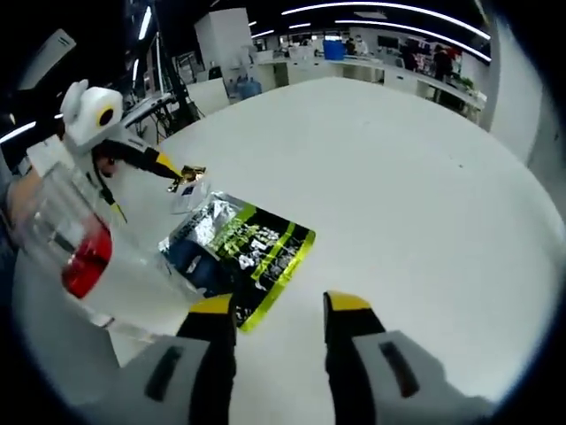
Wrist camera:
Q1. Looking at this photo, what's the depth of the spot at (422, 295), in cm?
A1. Approximately 12 cm.

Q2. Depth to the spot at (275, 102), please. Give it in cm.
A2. Approximately 51 cm.

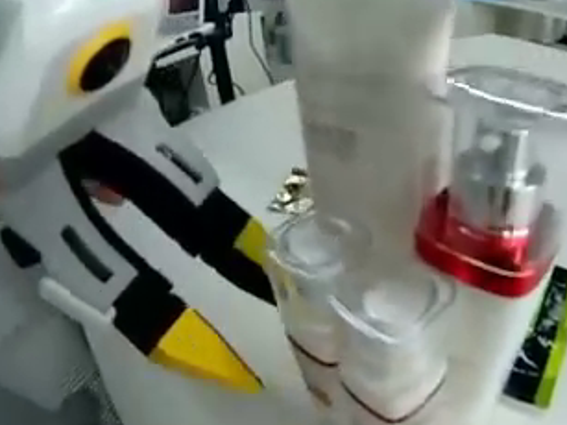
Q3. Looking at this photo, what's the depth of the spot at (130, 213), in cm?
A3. Approximately 41 cm.

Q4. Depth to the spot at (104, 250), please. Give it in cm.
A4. Approximately 14 cm.

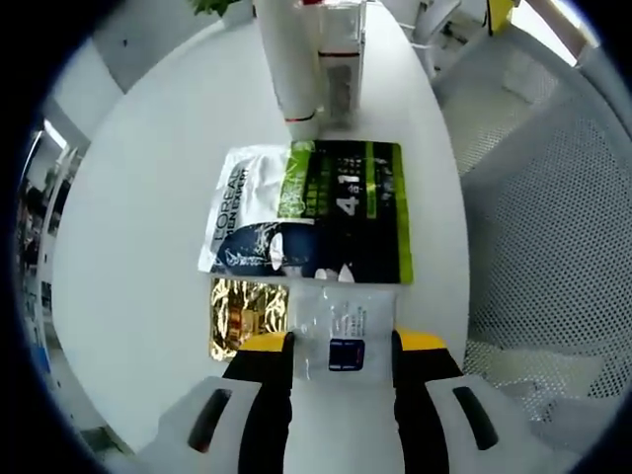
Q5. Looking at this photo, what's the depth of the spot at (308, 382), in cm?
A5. Approximately 12 cm.

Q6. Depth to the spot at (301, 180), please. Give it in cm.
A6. Approximately 16 cm.

